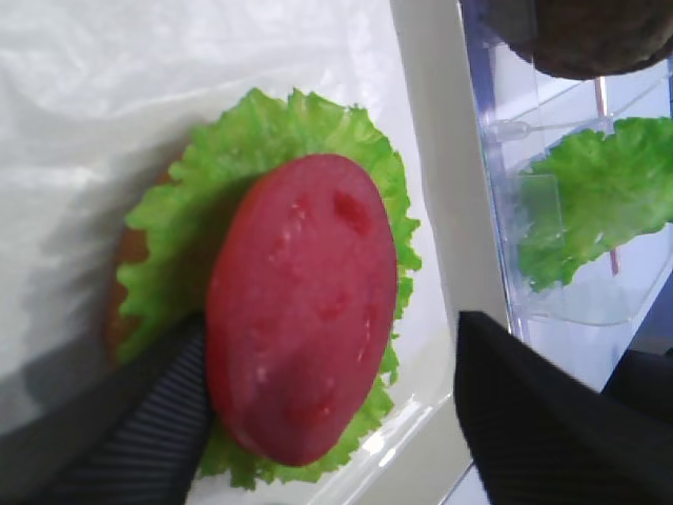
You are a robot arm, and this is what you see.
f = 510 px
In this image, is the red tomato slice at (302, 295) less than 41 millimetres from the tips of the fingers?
Yep

